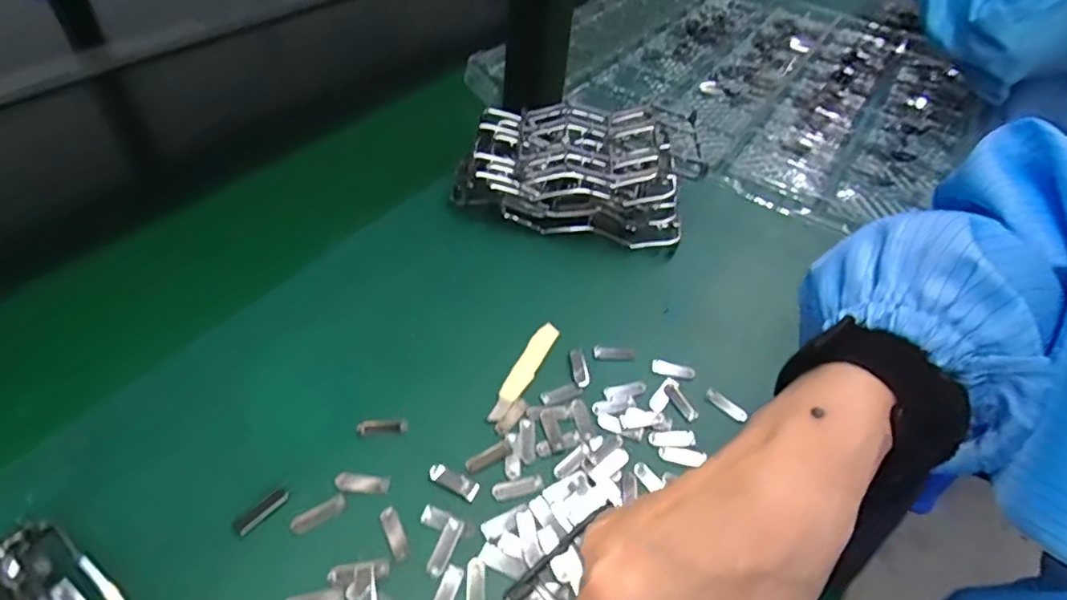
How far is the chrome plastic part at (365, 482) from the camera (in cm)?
31.4
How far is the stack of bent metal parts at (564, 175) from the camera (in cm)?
48.9
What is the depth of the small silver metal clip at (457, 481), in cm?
32.2
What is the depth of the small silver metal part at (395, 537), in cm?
30.0
